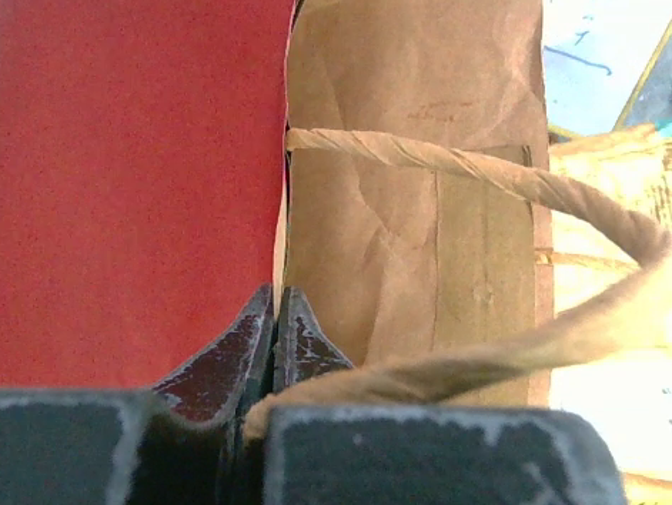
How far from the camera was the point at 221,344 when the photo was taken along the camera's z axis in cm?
10.1

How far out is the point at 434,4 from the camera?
0.741 feet

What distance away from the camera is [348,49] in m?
0.24

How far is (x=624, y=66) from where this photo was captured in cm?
48.6

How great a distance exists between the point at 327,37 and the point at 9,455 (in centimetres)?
23.8

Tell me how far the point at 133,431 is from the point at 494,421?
23 mm

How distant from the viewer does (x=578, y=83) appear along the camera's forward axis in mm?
480

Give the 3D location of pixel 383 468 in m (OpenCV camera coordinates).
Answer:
(0.003, 0.013, 0.033)

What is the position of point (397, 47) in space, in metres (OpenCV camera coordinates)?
(0.026, -0.086, 0.234)

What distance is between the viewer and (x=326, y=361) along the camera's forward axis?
9.4 cm

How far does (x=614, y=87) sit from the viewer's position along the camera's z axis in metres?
0.49

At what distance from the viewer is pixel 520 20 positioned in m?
0.22

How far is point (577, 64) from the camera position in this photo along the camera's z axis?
1.547 ft

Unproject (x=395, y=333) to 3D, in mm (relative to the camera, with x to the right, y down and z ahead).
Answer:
(23, 32, 224)

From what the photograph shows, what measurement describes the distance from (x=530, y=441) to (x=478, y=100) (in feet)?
0.68

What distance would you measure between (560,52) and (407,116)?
29.6 cm
